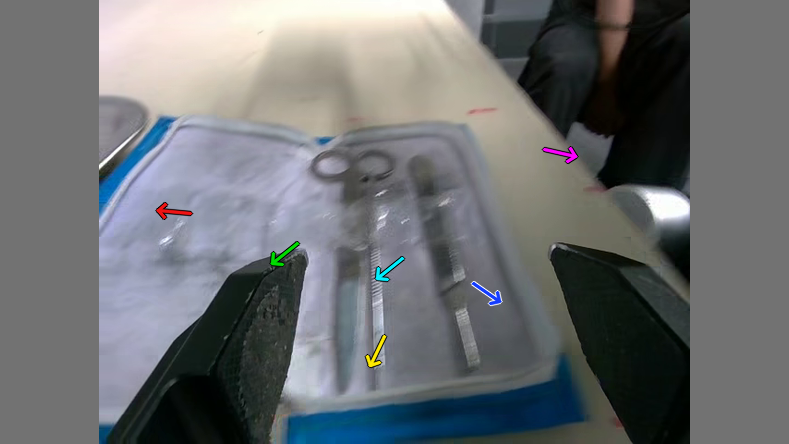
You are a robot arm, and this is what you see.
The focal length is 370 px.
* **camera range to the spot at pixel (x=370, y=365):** 4.4in.
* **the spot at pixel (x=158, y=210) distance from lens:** 5.9in.
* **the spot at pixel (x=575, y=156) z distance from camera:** 8.1in.
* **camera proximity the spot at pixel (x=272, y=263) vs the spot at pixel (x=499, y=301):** The spot at pixel (x=272, y=263).
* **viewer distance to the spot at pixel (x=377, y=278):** 5.3in.
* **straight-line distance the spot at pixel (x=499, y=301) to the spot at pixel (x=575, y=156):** 4.8in.
